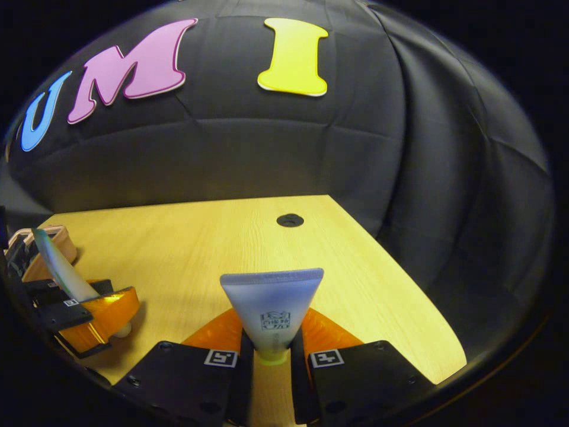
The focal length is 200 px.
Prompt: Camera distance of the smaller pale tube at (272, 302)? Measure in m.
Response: 0.077 metres

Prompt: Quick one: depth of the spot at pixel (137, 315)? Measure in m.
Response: 0.142 metres

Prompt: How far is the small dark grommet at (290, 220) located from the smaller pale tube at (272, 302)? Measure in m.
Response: 0.308 metres

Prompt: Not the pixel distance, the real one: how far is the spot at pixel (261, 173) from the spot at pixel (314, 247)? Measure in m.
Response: 0.247 metres

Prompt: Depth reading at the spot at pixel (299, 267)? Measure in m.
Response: 0.254 metres

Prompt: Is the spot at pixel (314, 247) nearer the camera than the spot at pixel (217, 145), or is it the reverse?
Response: the spot at pixel (314, 247)

